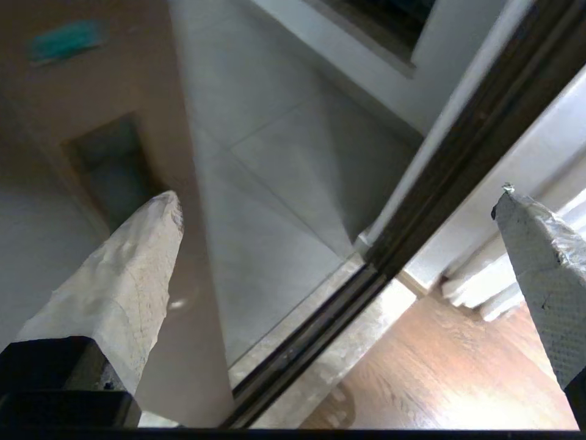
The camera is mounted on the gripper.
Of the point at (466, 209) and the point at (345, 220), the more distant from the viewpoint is the point at (345, 220).
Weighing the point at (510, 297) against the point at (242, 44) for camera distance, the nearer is the point at (510, 297).
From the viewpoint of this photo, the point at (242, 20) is 1.75 m away.
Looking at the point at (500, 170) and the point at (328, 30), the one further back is the point at (328, 30).
